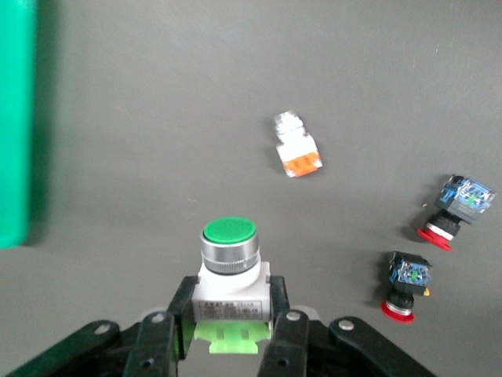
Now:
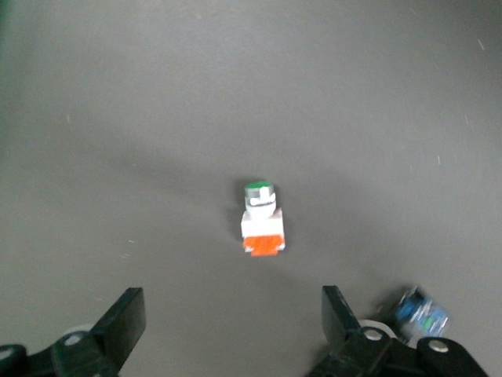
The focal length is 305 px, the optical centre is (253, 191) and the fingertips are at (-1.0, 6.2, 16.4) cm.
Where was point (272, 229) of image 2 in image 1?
[306, 150]
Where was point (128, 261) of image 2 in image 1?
[193, 219]
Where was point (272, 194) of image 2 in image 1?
[298, 119]
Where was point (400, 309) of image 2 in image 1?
[443, 196]
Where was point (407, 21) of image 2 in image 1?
out of view
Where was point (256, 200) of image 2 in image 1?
[284, 126]
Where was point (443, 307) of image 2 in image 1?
[483, 183]
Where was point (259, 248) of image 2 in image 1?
[300, 169]
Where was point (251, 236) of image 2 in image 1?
[290, 159]
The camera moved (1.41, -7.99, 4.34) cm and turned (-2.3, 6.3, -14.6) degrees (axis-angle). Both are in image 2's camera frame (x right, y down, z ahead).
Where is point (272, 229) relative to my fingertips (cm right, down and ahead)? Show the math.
In image 1: (306, 150)
Lens distortion: small
Without the rotation = (306, 150) rotated by (2.3, -6.3, 14.6) degrees = (283, 149)
Shift in y = 149 - 229 = -80 px
Pixels from centre = 149 - 191 = -42 px
Depth = (focal length * move down - pixels from centre * move ahead) / shift = (305 * (-7.99) - (-42) * 4.34) / (-80) = (-2436.95 - (-182.28)) / (-80) = -2254.67 / (-80) = 28.2 cm
Right of the camera = (x - centre x) * depth / focal length = (272 - 253) * 28.2 / 305 = 1.8 cm
Down from the camera = (y - centre y) * depth / focal length = (229 - 191) * 28.2 / 305 = 3.5 cm
Offset = (right, down, depth) - fingertips = (1.8, 3.5, 28.2) - (-1.0, 6.2, 16.4) = (2.8, -2.7, 11.8) cm
Between the fingers? no
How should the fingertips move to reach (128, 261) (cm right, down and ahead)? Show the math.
In image 1: (193, 219)
Lens distortion: small
Without the rotation = (193, 219) rotated by (2.3, -6.3, 14.6) degrees = (154, 187)
Shift in y = 187 - 261 = -74 px
Pixels from centre = 187 - 191 = -4 px
Depth = (focal length * move down - pixels from centre * move ahead) / shift = (305 * (-7.99) - (-4) * 4.34) / (-74) = (-2436.95 - (-17.36)) / (-74) = -2419.59 / (-74) = 32.7 cm
Right of the camera = (x - centre x) * depth / focal length = (128 - 253) * 32.7 / 305 = -13.4 cm
Down from the camera = (y - centre y) * depth / focal length = (261 - 191) * 32.7 / 305 = 7.5 cm
Offset = (right, down, depth) - fingertips = (-13.4, 7.5, 32.7) - (-1.0, 6.2, 16.4) = (-12.4, 1.3, 16.3) cm
Between the fingers? no
